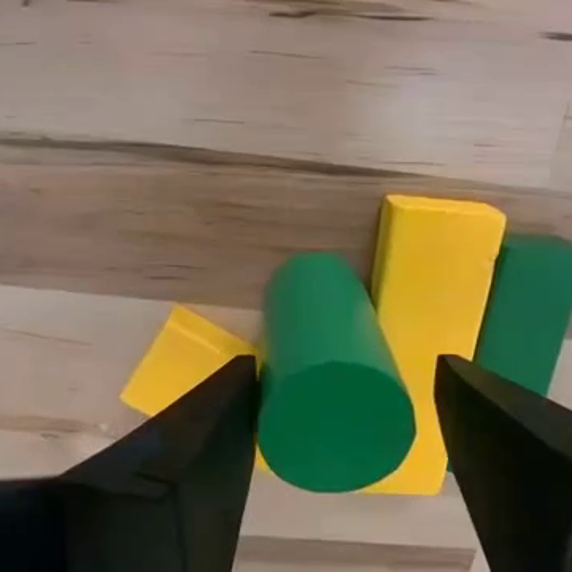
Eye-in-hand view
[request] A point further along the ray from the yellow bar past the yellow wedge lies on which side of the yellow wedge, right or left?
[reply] left
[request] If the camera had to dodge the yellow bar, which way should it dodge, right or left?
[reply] left
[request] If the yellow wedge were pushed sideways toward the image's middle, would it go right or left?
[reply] right
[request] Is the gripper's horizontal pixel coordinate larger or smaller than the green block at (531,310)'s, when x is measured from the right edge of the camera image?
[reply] larger
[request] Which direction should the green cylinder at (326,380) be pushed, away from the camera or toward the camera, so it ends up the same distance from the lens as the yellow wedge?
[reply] away from the camera
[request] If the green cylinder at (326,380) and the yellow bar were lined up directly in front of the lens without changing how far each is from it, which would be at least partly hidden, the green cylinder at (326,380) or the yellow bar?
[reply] the yellow bar
